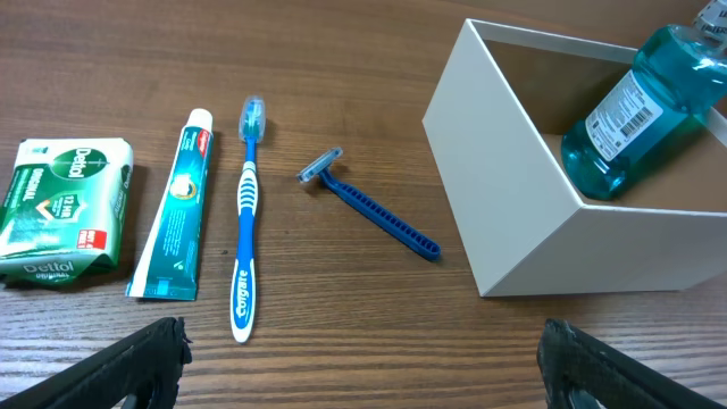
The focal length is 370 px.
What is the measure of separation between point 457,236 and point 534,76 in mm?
172

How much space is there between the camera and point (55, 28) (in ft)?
1.07

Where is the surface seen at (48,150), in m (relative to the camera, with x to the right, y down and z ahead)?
(-0.187, -0.032, 0.215)

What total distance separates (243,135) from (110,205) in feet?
0.35

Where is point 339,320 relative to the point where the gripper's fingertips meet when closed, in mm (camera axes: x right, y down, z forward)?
(-14, 35, 124)

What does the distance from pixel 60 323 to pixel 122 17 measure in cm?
31.1

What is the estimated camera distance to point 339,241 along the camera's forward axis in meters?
0.25

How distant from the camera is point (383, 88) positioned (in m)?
0.38

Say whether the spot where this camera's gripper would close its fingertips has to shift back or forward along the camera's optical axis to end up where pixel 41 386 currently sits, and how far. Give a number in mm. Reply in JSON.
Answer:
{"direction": "back", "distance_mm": 35}

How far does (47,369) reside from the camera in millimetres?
174

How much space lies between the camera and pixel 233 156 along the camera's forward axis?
0.919 ft

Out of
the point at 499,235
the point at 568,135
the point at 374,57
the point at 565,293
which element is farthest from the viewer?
the point at 374,57

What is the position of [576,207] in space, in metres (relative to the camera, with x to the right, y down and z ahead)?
(0.100, 0.001, 0.172)

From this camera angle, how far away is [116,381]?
0.07 m

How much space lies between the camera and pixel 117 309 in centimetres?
19.7

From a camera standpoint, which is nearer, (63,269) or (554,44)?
(63,269)

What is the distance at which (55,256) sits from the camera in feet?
0.59

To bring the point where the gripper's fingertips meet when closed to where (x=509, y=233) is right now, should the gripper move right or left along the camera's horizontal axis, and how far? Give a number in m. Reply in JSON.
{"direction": "right", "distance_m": 0.088}

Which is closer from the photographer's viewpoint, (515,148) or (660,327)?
(515,148)

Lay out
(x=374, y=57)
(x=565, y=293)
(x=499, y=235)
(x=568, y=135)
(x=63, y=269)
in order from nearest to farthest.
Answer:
1. (x=63, y=269)
2. (x=499, y=235)
3. (x=565, y=293)
4. (x=568, y=135)
5. (x=374, y=57)

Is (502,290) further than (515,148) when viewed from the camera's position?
Yes

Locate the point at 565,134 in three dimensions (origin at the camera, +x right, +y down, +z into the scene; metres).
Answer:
(0.218, -0.077, 0.398)

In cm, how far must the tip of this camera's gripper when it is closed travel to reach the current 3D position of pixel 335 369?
12.2

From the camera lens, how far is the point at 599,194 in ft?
1.11

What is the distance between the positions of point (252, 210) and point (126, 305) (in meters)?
0.09

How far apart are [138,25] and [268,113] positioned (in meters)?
0.17
